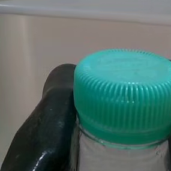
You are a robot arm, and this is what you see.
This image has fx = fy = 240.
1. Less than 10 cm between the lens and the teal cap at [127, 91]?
yes
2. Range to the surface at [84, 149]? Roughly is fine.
7 cm
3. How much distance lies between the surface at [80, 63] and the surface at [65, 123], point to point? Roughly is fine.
2 cm
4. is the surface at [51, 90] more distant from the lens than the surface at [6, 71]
no
